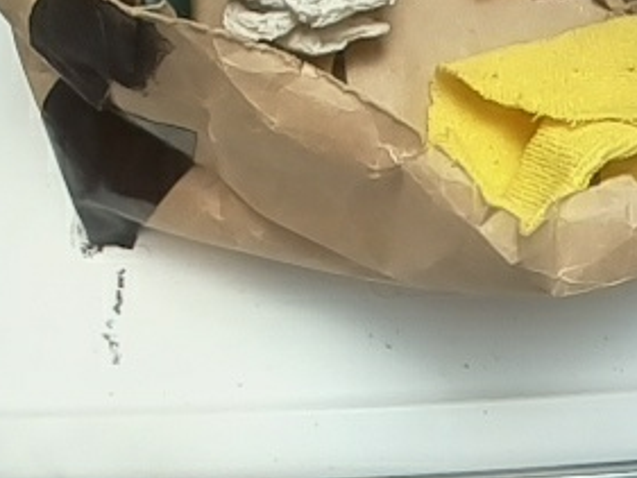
lens-to-point at (200, 424) distance: 28.6 cm
the point at (100, 388) vs the point at (461, 232) farther: The point at (100, 388)
camera-to-point at (184, 320) distance: 29.2 cm
estimated 3D distance, the point at (461, 232) to the point at (200, 424): 16.0 cm
distance camera to the point at (311, 465): 28.0 cm
